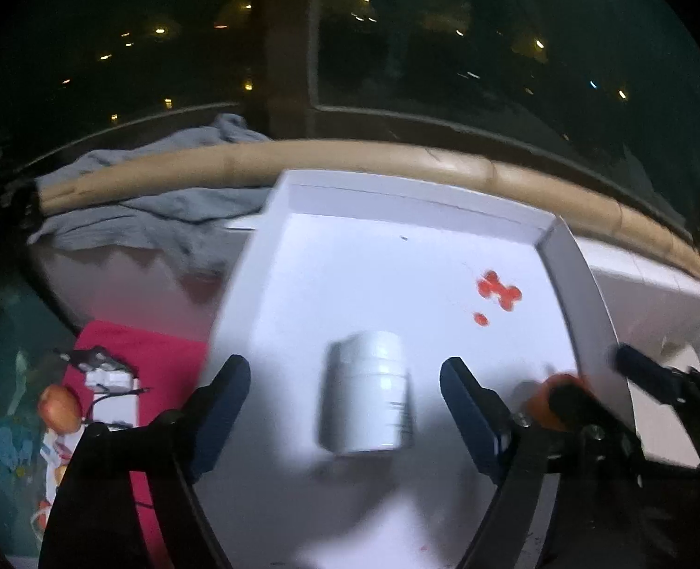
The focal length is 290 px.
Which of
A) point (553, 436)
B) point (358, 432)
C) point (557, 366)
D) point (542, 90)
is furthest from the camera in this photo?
point (542, 90)

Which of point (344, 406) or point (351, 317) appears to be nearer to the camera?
point (344, 406)

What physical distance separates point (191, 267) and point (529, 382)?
284mm

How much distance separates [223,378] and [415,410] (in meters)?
0.105

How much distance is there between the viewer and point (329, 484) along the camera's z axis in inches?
4.71

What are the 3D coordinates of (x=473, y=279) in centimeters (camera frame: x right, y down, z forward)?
(9.4, -0.4, 20.7)

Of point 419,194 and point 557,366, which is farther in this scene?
point 419,194

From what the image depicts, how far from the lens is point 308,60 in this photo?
0.670 ft

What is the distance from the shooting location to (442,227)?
23.5 cm

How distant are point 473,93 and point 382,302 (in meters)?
0.230

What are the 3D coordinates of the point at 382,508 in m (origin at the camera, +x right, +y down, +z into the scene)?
(0.017, 0.112, 0.113)

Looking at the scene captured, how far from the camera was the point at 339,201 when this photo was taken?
0.740 ft

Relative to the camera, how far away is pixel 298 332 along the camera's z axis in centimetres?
17.2

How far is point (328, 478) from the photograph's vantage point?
0.122 meters

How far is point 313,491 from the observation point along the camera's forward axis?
11.7 centimetres

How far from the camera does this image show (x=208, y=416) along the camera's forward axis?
0.072m

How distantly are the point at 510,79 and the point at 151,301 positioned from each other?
1.647 feet

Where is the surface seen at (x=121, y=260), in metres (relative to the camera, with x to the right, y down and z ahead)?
(-0.265, -0.030, 0.258)

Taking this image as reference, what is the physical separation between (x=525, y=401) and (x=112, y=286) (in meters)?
0.471

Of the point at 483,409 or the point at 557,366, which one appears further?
the point at 557,366

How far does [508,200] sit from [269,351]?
0.219m

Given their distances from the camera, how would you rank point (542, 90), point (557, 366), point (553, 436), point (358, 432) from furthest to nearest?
point (542, 90) → point (557, 366) → point (358, 432) → point (553, 436)

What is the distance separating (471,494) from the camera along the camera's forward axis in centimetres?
11.6
